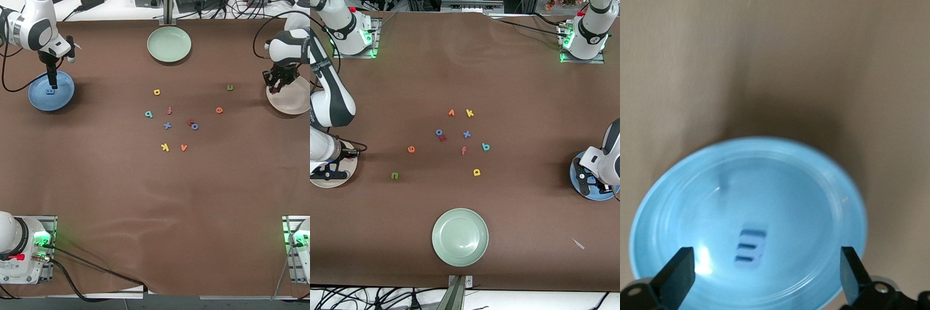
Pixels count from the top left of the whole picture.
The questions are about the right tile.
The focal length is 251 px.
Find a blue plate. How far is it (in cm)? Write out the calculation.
Pixel: (788, 188)
Opposite edges: (632, 223), (867, 223)
Size in the image = 867 − 632 = 235 px
Actual size ≈ 19.0 cm
Depth = focal length × actual size / size in the image = 251 × 19.0 / 235 = 20.3 cm
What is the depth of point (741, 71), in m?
0.189
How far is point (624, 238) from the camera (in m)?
0.214
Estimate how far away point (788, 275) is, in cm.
24.5
